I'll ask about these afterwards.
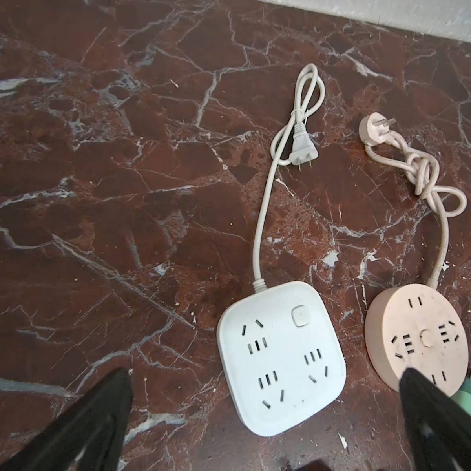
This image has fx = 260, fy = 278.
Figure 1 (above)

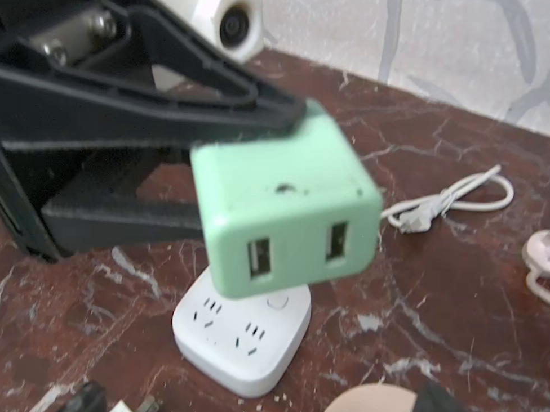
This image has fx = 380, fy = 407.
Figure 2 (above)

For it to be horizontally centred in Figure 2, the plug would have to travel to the left.
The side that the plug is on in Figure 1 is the right.
